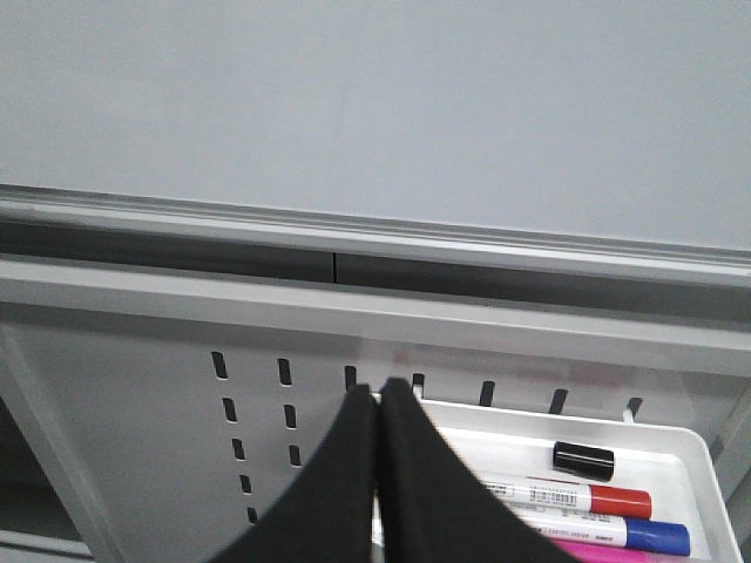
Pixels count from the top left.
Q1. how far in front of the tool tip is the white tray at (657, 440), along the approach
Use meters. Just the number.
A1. 0.187

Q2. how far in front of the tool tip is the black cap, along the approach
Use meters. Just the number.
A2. 0.177

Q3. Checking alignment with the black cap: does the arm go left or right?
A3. right

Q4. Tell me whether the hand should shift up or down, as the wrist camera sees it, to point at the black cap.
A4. down

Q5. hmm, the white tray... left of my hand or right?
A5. right

